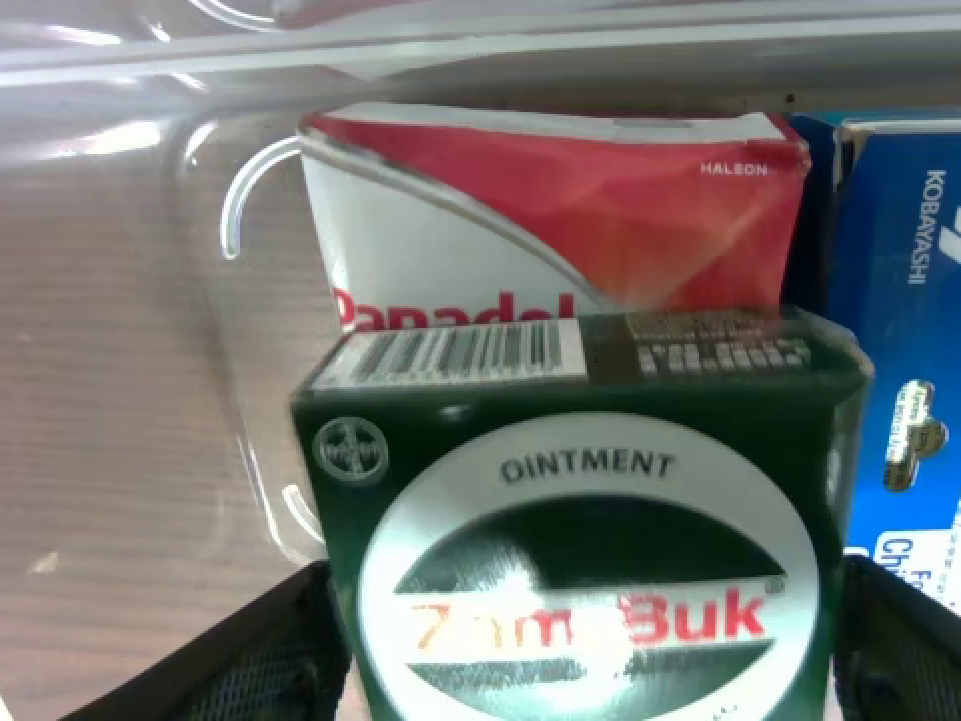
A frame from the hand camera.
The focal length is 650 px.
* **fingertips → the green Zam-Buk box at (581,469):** 3 cm
